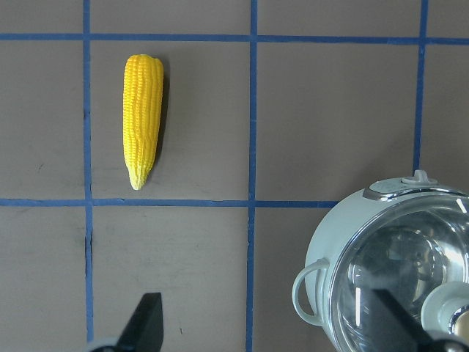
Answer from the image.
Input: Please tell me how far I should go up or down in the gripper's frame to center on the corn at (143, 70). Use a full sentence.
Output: From the hand camera's perspective, the corn at (143, 70) is offset from the gripper centerline by 16.8 centimeters up.
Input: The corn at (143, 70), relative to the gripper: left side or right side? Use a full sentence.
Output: With the gripper as reference, the corn at (143, 70) sits to the left.
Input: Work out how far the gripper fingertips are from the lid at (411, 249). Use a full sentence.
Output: The gap from the gripper tips to the lid at (411, 249) is around 36.7 centimeters.
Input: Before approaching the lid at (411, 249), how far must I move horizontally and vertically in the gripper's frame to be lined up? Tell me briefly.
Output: It's 22.1 centimeters right and 7.0 centimeters down.
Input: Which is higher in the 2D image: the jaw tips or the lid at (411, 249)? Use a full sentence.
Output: The lid at (411, 249) is higher in the 2D image.
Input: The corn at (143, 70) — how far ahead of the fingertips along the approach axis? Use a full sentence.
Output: The gripper's remaining advance to be level with the corn at (143, 70) is 30.5 centimeters.
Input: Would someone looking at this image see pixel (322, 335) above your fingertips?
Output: No.
